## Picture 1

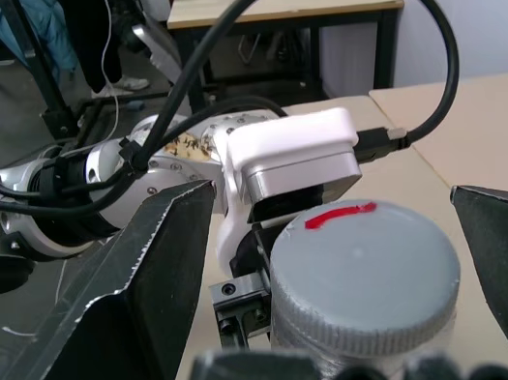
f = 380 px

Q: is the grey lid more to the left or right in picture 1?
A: right
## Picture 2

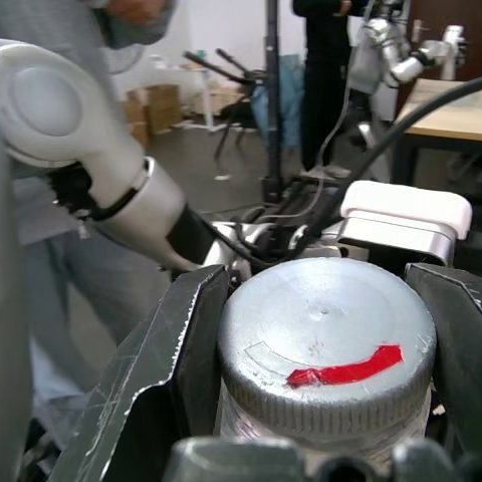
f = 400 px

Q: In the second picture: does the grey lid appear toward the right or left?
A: right
